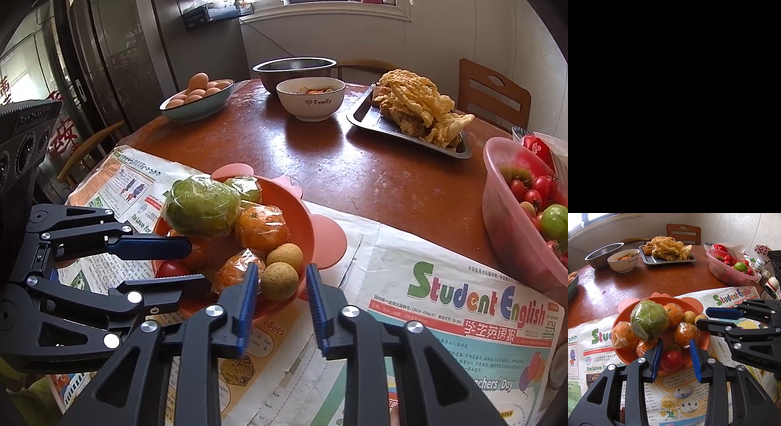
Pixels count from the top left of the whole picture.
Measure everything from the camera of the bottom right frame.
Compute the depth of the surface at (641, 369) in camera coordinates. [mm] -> Somewhere near 70mm.
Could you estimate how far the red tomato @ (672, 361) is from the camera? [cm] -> Roughly 10.9cm from the viewpoint.
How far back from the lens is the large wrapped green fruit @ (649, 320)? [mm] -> Around 104mm.
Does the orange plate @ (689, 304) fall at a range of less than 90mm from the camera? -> No.
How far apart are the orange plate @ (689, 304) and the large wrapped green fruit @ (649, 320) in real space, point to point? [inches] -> The distance is about 3.9in.
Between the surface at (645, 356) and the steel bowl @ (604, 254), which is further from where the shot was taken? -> The steel bowl @ (604, 254) sits farther back.
